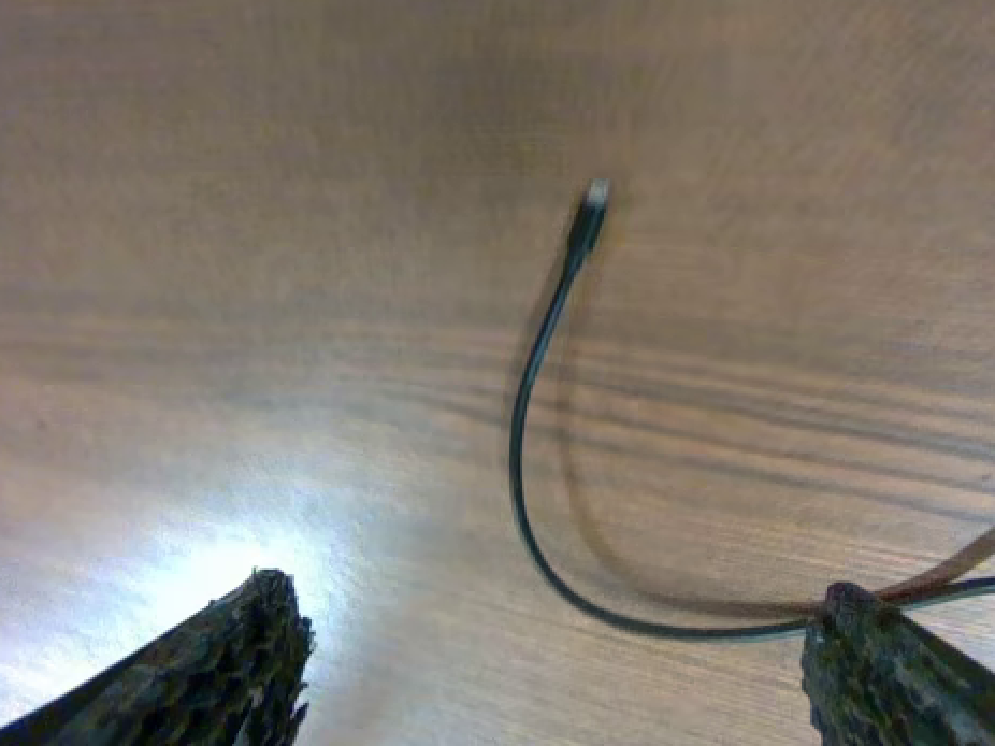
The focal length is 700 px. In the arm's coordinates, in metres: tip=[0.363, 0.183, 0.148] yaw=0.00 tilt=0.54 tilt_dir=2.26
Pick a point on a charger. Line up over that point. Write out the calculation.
Charger: pixel (585, 228)
Spot straight below the gripper: (724, 452)
Error right in the picture: about -0.048 m
Error up in the picture: about 0.077 m
Picture right, in the arm's axes = (cos(yaw), sin(yaw)) = (cos(0.00), sin(0.00)) = (1.000, 0.000)
Picture up, in the arm's axes = (-sin(yaw), cos(yaw)) = (0.000, 1.000)
Move = error right * picture right + error up * picture up = -0.048 * (1.000, 0.000) + 0.077 * (0.000, 1.000) = (-0.048, 0.077) m
New position = tip + move = (0.363, 0.183) + (-0.048, 0.077) = (0.315, 0.260) m
Distance to move = sqrt((-0.048)^2 + 0.077^2) = 0.091 m
Lined up before moving (within 0.02 m)? 0.091 >= 0.02, so no
